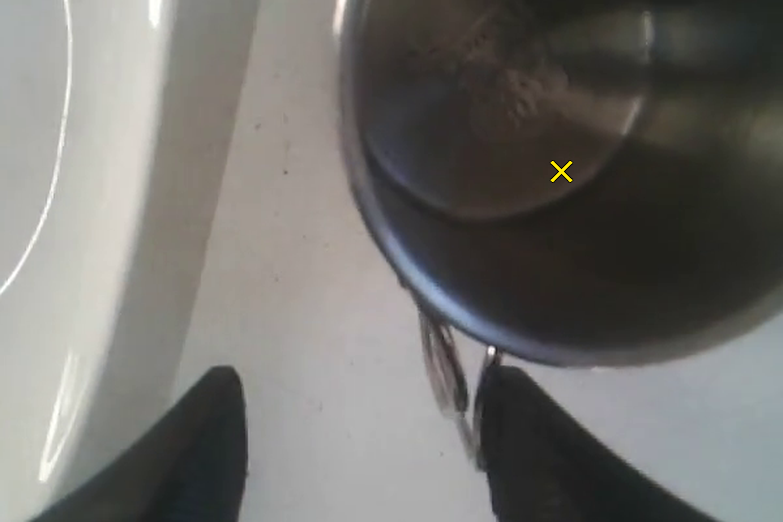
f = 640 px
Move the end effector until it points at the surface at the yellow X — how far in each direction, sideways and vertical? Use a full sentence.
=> To center the surface at the yellow X on the tool axis, the gripper moves 0.048m to the right and 0.044m up.
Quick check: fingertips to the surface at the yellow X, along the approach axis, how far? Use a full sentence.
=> The approach depth from the fingertips to the surface at the yellow X is about 0.051m.
